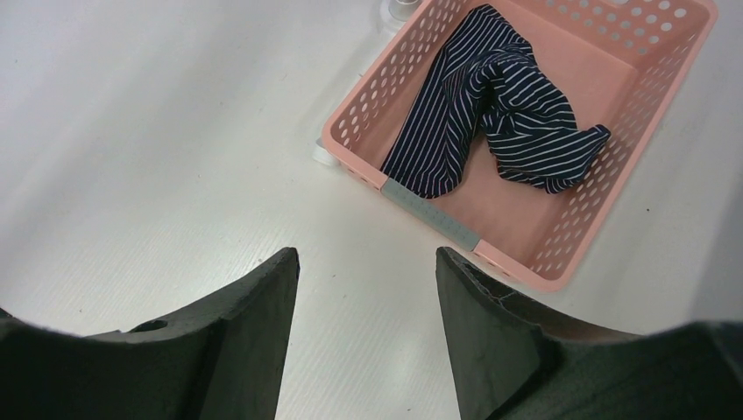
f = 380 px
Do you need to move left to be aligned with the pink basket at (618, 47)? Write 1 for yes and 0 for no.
0
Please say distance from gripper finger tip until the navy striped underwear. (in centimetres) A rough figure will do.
22
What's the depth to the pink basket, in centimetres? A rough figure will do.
38
